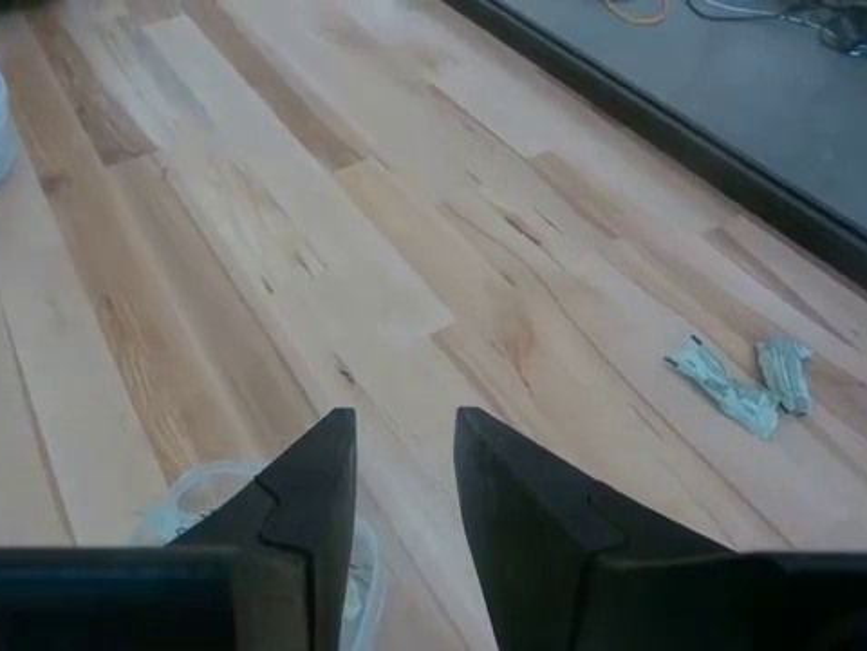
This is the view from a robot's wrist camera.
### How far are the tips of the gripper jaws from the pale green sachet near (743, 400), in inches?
10.6 in

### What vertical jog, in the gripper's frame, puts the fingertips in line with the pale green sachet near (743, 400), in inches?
down by 3.3 in

